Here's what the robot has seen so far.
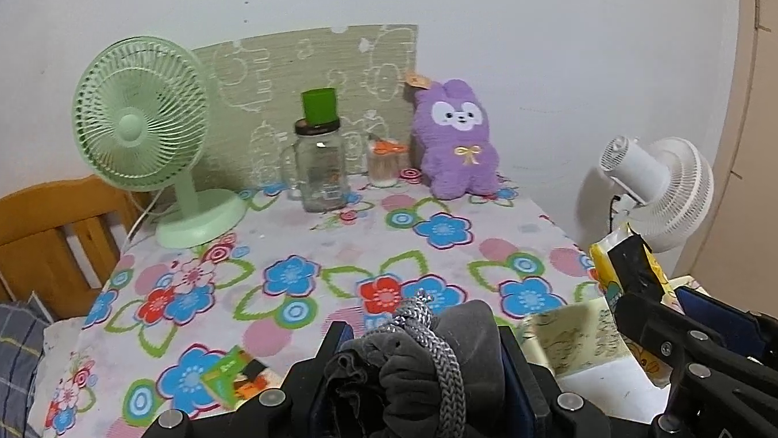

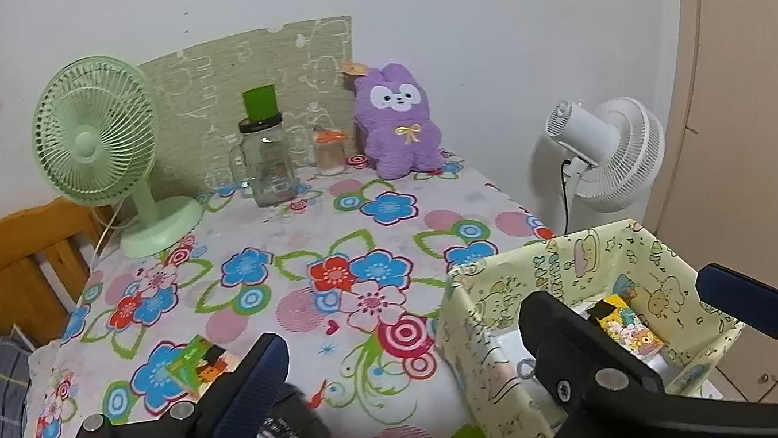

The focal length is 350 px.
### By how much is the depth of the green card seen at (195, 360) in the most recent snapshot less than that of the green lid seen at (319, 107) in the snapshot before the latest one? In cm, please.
20.5 cm

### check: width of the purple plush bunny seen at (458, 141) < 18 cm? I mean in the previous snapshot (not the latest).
yes

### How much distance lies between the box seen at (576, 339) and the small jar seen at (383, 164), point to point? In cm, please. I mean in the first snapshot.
44.5 cm

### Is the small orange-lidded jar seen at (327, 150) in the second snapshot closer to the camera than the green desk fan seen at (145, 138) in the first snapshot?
no

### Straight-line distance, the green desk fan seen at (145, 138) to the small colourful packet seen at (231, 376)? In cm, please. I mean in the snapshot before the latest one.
30.9 cm

